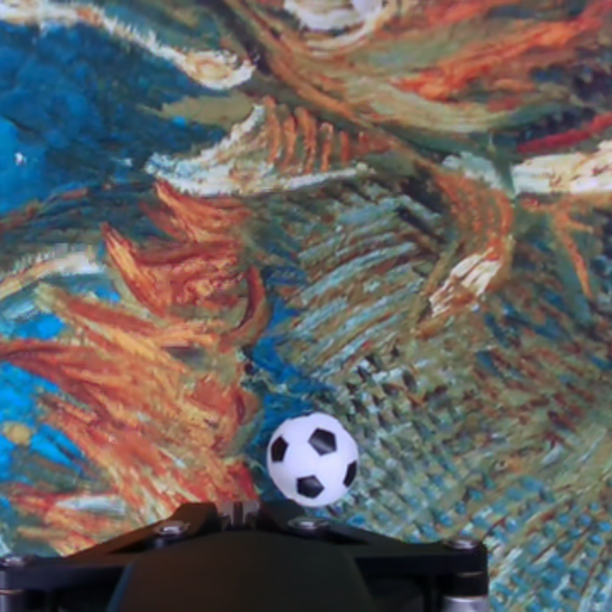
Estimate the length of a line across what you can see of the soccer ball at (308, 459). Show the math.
Actual size ≈ 3.3 cm
Opposite edges: (267, 459), (356, 459)
Size in pixels = 356 - 267 = 89 px
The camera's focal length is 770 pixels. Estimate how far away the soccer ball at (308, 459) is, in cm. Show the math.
Depth = focal length × actual size / size in pixels = 770 × 3.3 / 89 = 28.6 cm
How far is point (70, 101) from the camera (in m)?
0.315
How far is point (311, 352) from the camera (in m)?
0.316
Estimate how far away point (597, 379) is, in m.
0.315
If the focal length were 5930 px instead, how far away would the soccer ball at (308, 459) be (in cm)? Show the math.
Depth = focal length × actual size / size in pixels = 5930 × 3.3 / 89 = 219.9 cm
